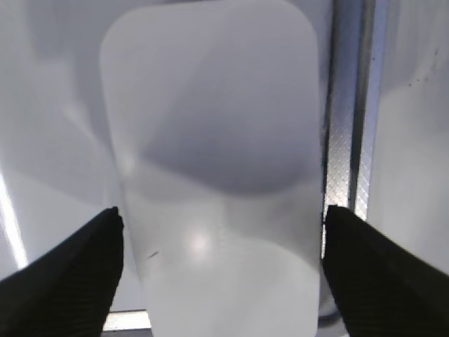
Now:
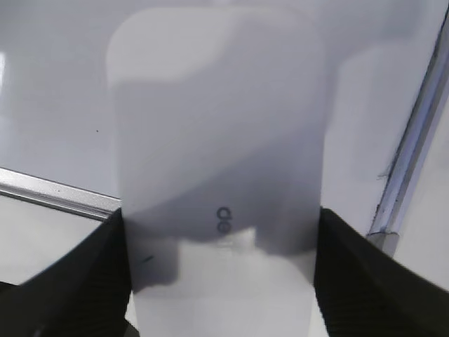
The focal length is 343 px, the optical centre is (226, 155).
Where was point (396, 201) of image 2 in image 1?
[349, 195]
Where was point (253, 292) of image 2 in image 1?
out of view
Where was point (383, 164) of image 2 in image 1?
[311, 147]
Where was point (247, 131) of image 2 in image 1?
out of view
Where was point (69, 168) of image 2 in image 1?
out of view
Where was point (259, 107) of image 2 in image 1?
out of view
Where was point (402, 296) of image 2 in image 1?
on the gripper
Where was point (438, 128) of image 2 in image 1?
[392, 55]
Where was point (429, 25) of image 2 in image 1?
out of view
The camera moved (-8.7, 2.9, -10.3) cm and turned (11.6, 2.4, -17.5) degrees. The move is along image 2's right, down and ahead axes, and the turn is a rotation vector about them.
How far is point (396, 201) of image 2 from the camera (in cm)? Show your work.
Match in image 1: (349, 195)
Lens distortion: small
With the camera's turn undone = (349, 195) rotated by (-11.6, -2.4, 17.5) degrees = (310, 301)
Disparity in y = 301 - 201 = 100 px
Pixels from centre = 301 - 155 = 146 px
Depth = (focal length * move down - pixels from centre * move ahead) / disparity = (343 * 2.9 - 146 * (-10.3)) / 100 = (994.7 - (-1503.8)) / 100 = 2498.5 / 100 = 25.0 cm
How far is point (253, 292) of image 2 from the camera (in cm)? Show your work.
Match in image 1: out of view, so can't triangulate
Depth ~ 11.3 cm
